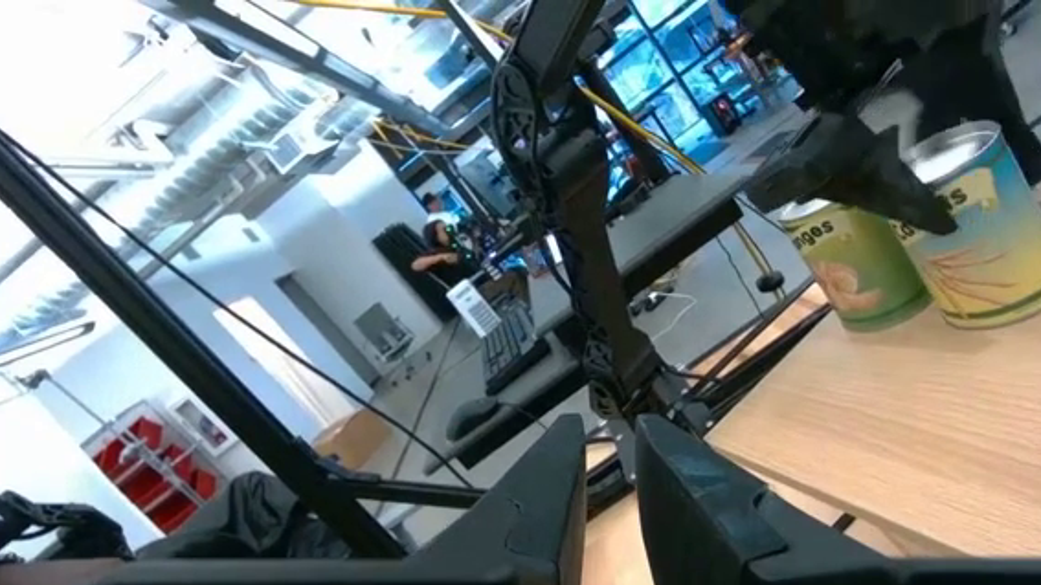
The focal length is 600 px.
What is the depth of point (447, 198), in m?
4.811
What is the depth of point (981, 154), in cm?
30.1
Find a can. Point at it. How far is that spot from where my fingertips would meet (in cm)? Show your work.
Where the fingertips would meet: pixel (616, 434), depth ≈ 10.9 cm
Can: pixel (994, 268), depth ≈ 32.2 cm
Forward = object depth - fingertip depth = 32.2 - 10.9 = 21.3 cm
Right of the fingertips ≈ 22.8 cm
Down from the fingertips ≈ -5.4 cm
Distance = sqrt(forward^2 + right^2 + down^2) = sqrt(21.3^2 + 22.8^2 + (-5.4)^2) = 31.7 cm
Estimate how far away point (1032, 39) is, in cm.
344.9
